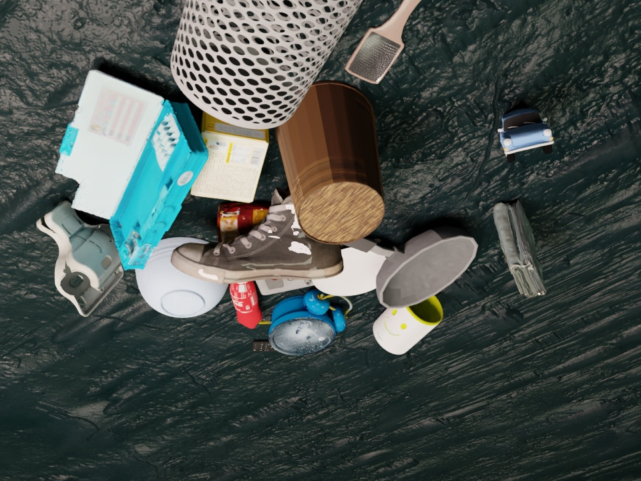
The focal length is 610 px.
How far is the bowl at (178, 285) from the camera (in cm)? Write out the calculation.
Edges: (137, 286), (228, 286)
True size ≈ 14.1 cm
Size in the image = 228 − 137 = 91 px
Depth = focal length × true size ÷ size in the image = 610 × 14.1 ÷ 91 = 94.5 cm
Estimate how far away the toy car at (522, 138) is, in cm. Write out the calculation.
Edges: (500, 142), (552, 130)
True size ≈ 6.6 cm
Size in the image = √((552 − 500)² + (142 − 130)²) = 53 px
Depth = focal length × true size ÷ size in the image = 610 × 6.6 ÷ 53 = 76.0 cm
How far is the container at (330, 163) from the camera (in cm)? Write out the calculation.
Edges: (320, 82), (339, 244)
True size ≈ 19.9 cm
Size in the image = √((339 − 320)² + (244 − 82)²) = 163 px
Depth = focal length × true size ÷ size in the image = 610 × 19.9 ÷ 163 = 74.5 cm
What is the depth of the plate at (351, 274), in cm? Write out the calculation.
Edges: (312, 280), (376, 280)
True size ≈ 10.3 cm
Size in the image = 376 − 312 = 64 px
Depth = focal length × true size ÷ size in the image = 610 × 10.3 ÷ 64 = 98.2 cm
